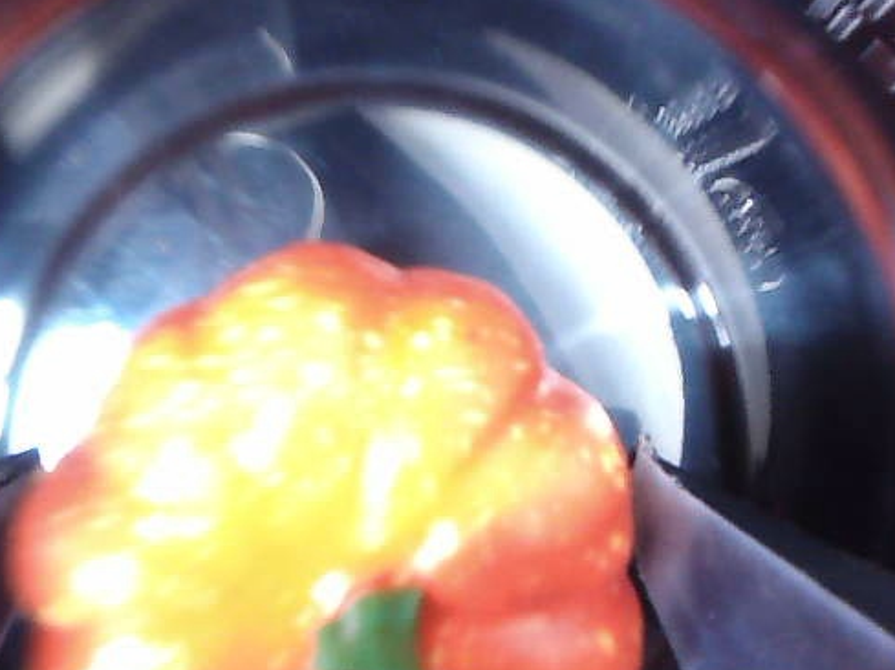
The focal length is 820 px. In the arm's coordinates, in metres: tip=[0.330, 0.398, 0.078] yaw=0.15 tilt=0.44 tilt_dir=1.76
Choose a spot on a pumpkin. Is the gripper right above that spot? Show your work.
Pumpkin: pixel (326, 497)
Where the gripper would land: (339, 468)
Gap right in the image ≈ -0.001 m
Gap up in the image ≈ 0.003 m
Image right, in the arm's axes = (cos(yaw), sin(yaw)) = (cos(0.15), sin(0.15)) = (0.989, 0.149)
Image up, in the arm's axes = (-sin(yaw), cos(yaw)) = (-0.149, 0.989)
Move = gap right × image right + gap up × image up = -0.001 × (0.989, 0.149) + 0.003 × (-0.149, 0.989) = (-0.001, 0.003) m
Goal = tip + move = (0.330, 0.398) + (-0.001, 0.003) = (0.329, 0.401) m
Distance to move = √((-0.001)² + 0.003²) = 0.003 m
Lined up (within 0.02 m)? 0.003 < 0.02, so yes
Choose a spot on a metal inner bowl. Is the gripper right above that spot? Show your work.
Metal inner bowl: pixel (291, 147)
Where the gripper would land: (339, 468)
Gap right in the image ≈ -0.009 m
Gap up in the image ≈ 0.058 m
Image right, in the arm's axes = (cos(yaw), sin(yaw)) = (cos(0.15), sin(0.15)) = (0.989, 0.149)
Image up, in the arm's axes = (-sin(yaw), cos(yaw)) = (-0.149, 0.989)
Move = gap right × image right + gap up × image up = -0.009 × (0.989, 0.149) + 0.058 × (-0.149, 0.989) = (-0.018, 0.056) m
Goal = tip + move = (0.330, 0.398) + (-0.018, 0.056) = (0.312, 0.454) m
Distance to move = √((-0.018)² + 0.056²) = 0.059 m
Lined up (within 0.02 m)? 0.059 ≥ 0.02, so no
